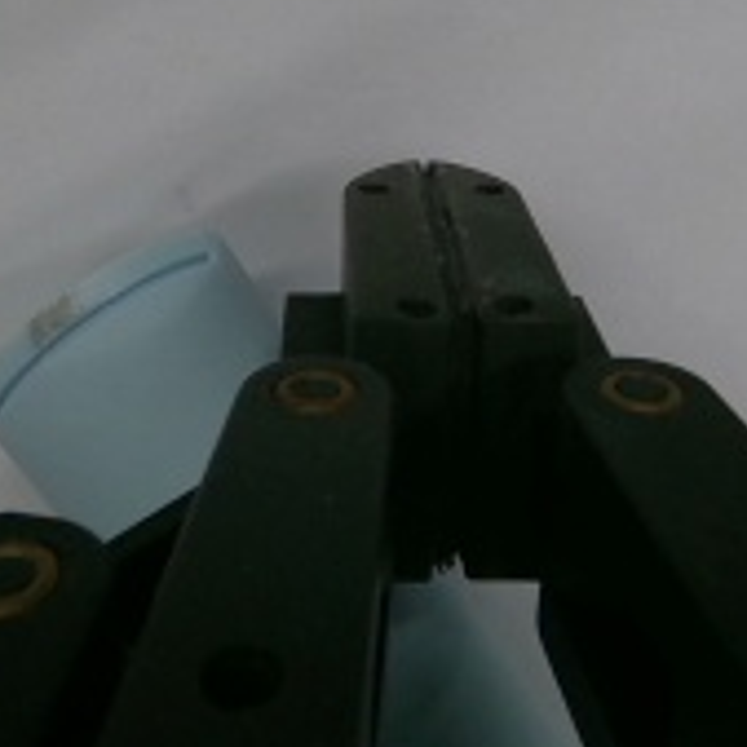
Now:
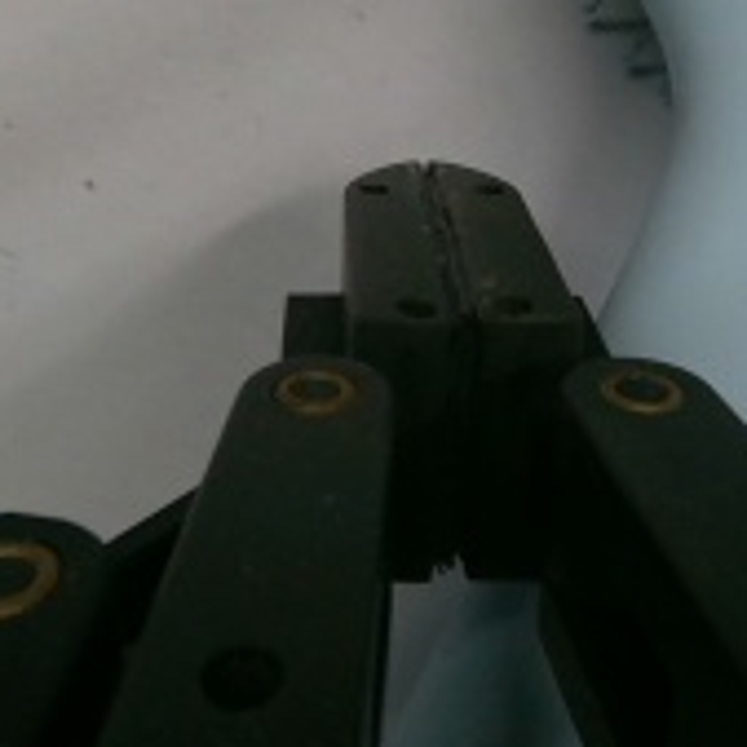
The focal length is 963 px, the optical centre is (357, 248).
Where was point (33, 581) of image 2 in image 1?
on the gripper
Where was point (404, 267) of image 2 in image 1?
on the gripper
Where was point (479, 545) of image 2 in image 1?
on the gripper
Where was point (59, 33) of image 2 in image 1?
out of view
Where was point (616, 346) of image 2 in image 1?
on the gripper
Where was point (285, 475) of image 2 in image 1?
on the gripper
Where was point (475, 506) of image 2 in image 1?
on the gripper
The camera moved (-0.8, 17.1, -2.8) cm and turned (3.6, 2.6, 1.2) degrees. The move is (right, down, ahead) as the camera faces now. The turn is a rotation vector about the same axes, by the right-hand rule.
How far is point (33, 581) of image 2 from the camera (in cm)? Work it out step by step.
In image 1: it moves with the camera, so can't triangulate
Estimated depth ~ 6.0 cm
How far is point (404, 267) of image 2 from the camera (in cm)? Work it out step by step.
In image 1: it moves with the camera, so can't triangulate
Estimated depth ~ 8.7 cm
